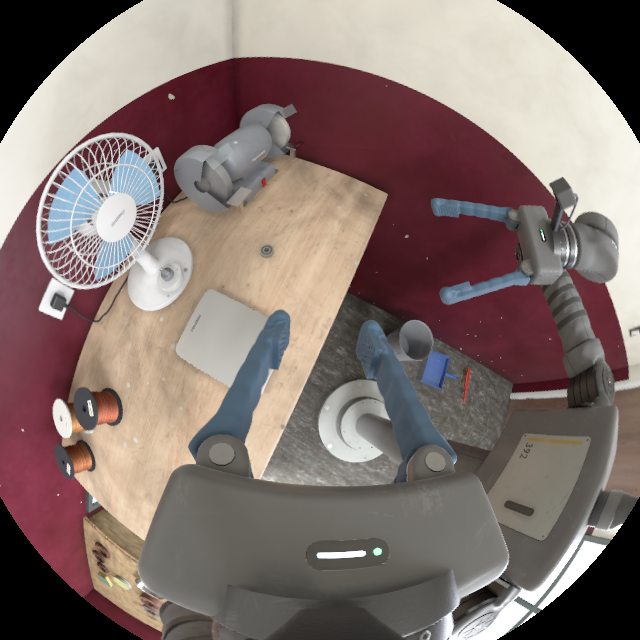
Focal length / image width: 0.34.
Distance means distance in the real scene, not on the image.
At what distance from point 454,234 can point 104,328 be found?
1.171 m

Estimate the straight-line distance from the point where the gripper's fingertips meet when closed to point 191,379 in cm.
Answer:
38.8

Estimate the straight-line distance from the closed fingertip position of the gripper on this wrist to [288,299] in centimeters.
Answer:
32.9

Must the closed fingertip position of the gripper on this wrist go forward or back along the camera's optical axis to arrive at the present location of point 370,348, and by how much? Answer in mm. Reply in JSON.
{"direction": "back", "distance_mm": 30}

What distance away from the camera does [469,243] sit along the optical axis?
2.173 ft

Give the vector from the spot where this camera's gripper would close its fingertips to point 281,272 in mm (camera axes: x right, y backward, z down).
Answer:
(-94, -329, -124)

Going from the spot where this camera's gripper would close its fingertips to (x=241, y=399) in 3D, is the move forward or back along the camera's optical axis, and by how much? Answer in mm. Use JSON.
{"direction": "back", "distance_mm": 89}

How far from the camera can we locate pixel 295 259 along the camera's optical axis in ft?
1.706

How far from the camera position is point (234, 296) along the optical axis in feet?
1.558

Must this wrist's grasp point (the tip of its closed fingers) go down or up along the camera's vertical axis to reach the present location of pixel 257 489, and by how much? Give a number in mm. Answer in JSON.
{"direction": "down", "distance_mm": 32}

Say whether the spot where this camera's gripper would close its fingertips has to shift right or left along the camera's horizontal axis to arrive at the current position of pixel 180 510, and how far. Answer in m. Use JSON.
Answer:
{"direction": "left", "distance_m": 0.037}

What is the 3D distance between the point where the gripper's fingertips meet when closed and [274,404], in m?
0.316

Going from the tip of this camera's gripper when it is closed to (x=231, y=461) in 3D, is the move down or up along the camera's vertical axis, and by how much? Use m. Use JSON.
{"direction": "down", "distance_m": 0.034}

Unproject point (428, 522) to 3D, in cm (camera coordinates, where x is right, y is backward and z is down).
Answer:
(2.8, -3.5, 5.2)

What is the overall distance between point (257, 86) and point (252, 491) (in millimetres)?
871

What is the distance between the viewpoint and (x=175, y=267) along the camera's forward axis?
0.434m

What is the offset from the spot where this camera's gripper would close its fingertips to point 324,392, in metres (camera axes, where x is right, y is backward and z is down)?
(0.024, -1.119, 0.431)

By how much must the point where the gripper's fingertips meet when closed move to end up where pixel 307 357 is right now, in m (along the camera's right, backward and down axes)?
(-0.030, -0.288, 0.068)

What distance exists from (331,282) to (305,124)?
54.1 cm

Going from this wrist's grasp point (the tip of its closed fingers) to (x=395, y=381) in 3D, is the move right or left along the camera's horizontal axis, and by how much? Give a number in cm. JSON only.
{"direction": "right", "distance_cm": 3.8}
